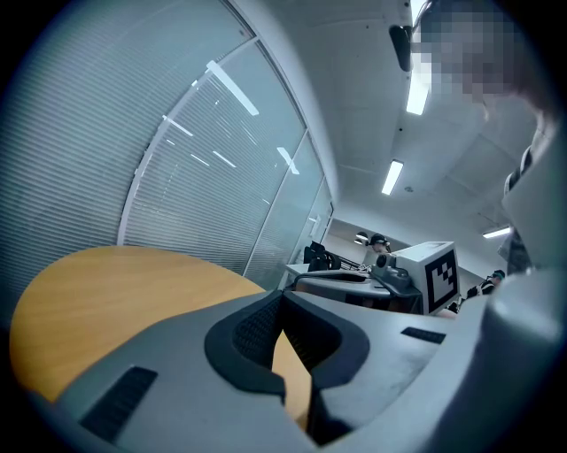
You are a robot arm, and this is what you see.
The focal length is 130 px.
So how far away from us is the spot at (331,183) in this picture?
Roughly 271.1 cm.

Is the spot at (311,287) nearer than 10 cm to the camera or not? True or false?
False

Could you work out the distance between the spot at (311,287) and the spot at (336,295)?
The distance is about 2.8 cm.

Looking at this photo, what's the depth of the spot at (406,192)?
Estimated at 279.3 cm.

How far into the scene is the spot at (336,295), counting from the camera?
Close to 12.4 cm.

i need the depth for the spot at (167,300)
34.3 cm from the camera.

